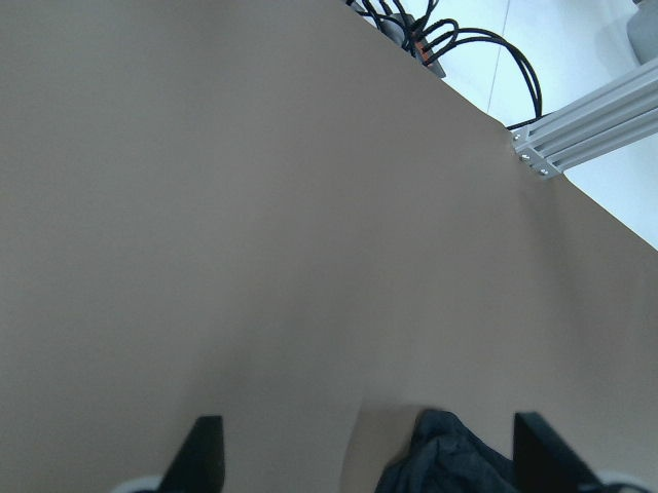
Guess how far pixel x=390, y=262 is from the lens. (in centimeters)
42.5 centimeters
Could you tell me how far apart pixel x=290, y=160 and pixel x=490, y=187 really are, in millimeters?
243 millimeters
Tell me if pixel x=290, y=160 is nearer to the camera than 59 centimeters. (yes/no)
yes
